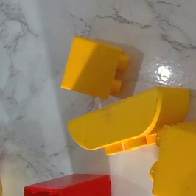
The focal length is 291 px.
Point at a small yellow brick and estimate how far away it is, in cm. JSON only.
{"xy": [94, 66], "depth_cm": 17.0}
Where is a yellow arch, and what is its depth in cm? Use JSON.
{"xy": [127, 122], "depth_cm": 13.9}
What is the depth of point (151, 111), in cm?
13.1
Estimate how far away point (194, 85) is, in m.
0.154
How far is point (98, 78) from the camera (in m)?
0.171
